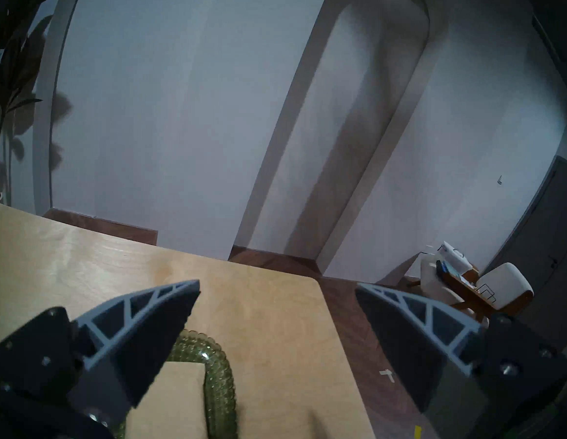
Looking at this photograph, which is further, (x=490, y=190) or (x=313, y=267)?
(x=490, y=190)

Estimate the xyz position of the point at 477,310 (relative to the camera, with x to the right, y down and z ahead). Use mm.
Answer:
(1381, 651, 1488)

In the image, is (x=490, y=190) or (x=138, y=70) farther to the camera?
(x=490, y=190)

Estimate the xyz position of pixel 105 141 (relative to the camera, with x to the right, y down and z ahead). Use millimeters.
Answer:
(-1048, -462, 1253)

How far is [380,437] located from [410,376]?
1.37 metres

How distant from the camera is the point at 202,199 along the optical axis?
1412 millimetres

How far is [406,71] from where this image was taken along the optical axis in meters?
1.43

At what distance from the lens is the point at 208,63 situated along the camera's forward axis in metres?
1.05

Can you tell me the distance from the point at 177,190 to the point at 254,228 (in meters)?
0.64

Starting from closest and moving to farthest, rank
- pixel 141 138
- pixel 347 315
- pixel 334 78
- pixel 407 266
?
pixel 141 138, pixel 334 78, pixel 347 315, pixel 407 266

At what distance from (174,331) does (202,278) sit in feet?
1.24

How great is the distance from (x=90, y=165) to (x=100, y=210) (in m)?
0.31

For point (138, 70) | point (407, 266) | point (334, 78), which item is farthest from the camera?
point (407, 266)

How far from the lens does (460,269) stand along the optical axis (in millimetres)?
1816

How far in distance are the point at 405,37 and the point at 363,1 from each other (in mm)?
366

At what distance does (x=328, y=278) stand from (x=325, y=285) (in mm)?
127

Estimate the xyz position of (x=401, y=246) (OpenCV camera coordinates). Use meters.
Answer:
(0.989, 0.224, 1.940)

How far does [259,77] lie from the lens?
1135 millimetres

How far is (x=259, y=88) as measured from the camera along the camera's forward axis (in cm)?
116.3

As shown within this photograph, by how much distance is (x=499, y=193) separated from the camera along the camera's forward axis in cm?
215.1

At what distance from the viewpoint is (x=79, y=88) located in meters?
1.08

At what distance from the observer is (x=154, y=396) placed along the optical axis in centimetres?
24.4

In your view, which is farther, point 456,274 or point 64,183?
point 456,274
